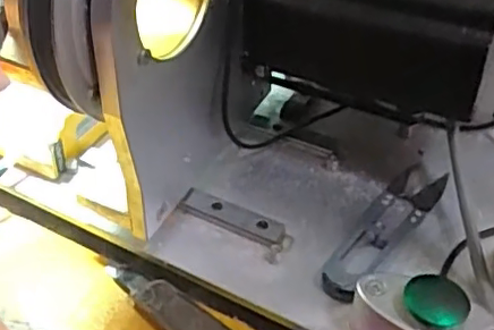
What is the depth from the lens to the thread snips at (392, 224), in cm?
31.8
